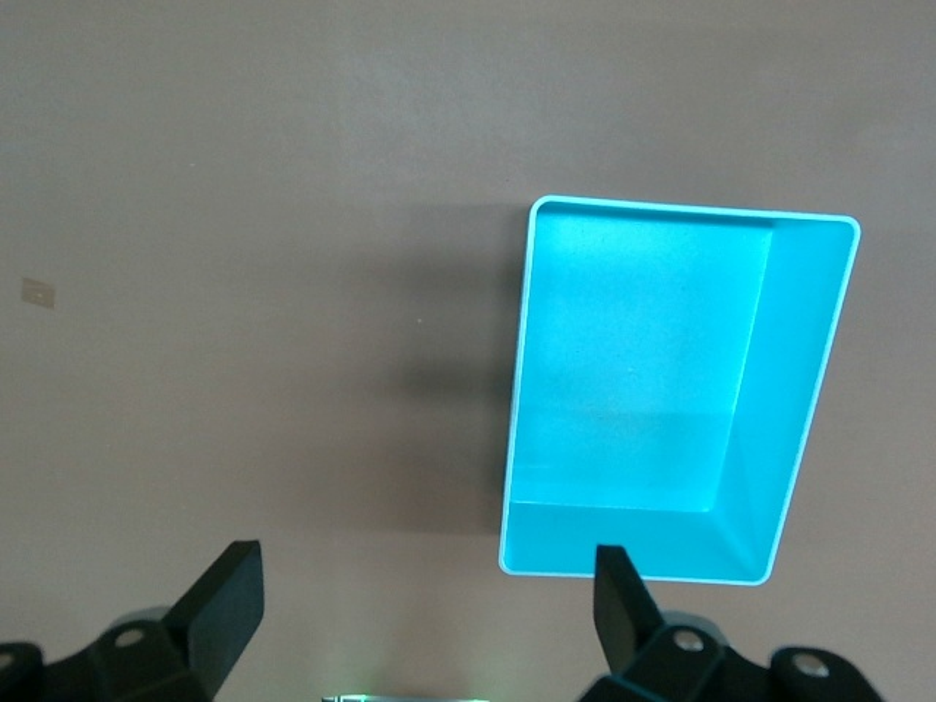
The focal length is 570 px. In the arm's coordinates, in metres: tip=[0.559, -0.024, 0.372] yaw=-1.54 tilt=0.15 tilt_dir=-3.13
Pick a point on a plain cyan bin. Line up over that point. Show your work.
Plain cyan bin: pixel (677, 325)
Spot straight below the gripper: (456, 310)
Gap right in the picture ≈ 0.207 m
Gap up in the picture ≈ -0.015 m
Picture right, in the arm's axes = (cos(yaw), sin(yaw)) = (cos(-1.54), sin(-1.54)) = (0.031, -1.000)
Picture up, in the arm's axes = (-sin(yaw), cos(yaw)) = (1.000, 0.031)
Move = gap right · picture right + gap up · picture up = 0.207 · (0.031, -1.000) + (-0.015) · (1.000, 0.031) = (-0.009, -0.207) m
Target = tip + move = (0.559, -0.024) + (-0.009, -0.207) = (0.550, -0.231) m
Length of the move = √((-0.009)² + (-0.207)²) = 0.207 m
Already lined up (within 0.02 m)? 0.207 ≥ 0.02, so no
